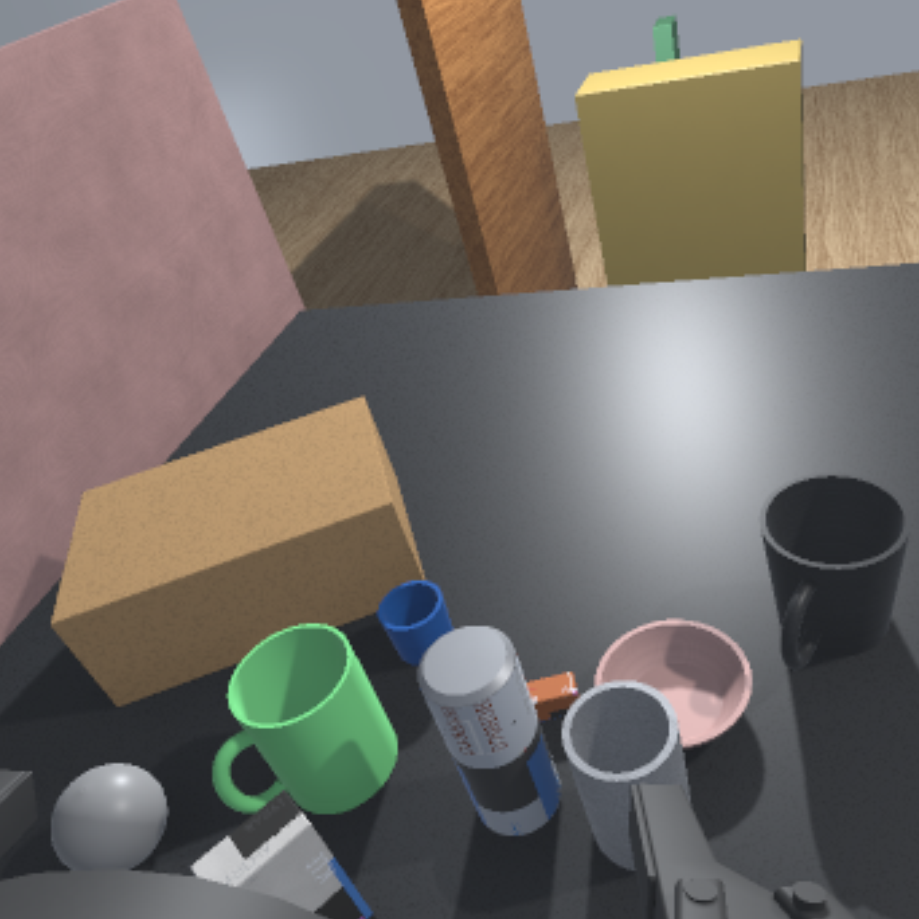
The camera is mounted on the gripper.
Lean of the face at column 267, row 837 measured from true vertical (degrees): 89 deg
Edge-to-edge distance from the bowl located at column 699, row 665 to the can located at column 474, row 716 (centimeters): 4.1 cm
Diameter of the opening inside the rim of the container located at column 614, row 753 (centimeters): 5.2 cm
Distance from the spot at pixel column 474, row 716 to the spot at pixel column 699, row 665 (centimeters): 19.6 cm
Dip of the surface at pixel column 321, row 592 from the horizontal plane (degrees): 90 deg
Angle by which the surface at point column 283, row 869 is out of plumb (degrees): 1 deg
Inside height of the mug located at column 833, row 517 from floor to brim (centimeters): 8.7 cm
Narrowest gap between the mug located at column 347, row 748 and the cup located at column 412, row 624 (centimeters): 4.4 cm
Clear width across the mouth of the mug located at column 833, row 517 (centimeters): 8.1 cm
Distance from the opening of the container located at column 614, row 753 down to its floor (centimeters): 8.9 cm
